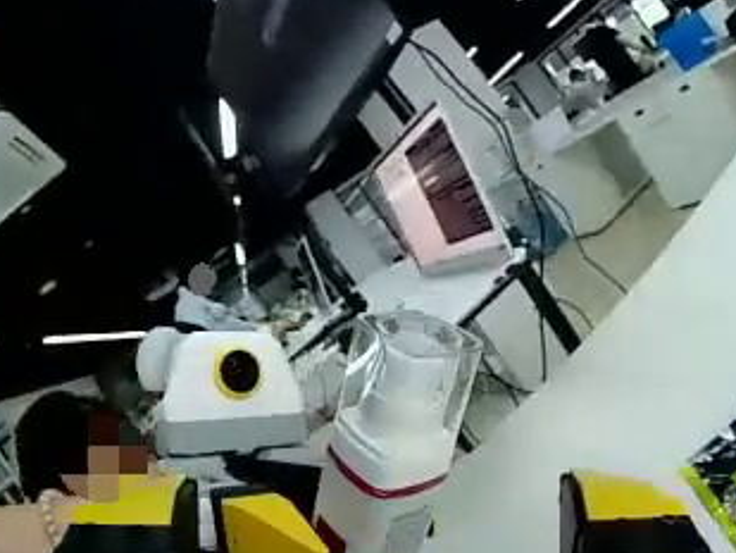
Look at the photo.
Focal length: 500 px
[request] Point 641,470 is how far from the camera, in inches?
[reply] Approximately 13.1 inches.
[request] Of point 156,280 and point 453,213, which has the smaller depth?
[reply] Point 453,213.
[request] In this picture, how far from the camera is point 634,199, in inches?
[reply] Approximately 135.8 inches.
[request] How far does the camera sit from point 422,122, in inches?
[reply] Approximately 28.4 inches.
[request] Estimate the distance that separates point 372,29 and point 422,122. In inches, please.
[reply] Approximately 8.1 inches.
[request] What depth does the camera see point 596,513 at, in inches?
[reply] Approximately 3.3 inches.
